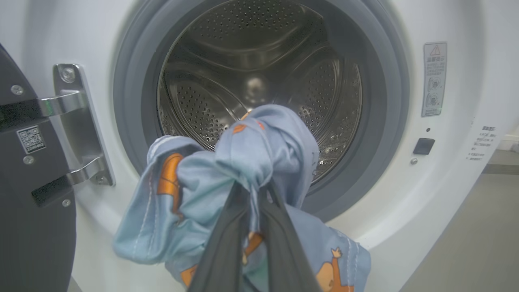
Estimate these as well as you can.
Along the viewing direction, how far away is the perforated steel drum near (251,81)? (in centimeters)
52.6 cm
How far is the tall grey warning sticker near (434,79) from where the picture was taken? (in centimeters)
21.2 cm
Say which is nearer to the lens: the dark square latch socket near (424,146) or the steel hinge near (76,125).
the steel hinge
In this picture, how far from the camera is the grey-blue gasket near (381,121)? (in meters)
0.236 m
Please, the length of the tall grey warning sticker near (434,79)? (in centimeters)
8.1 cm
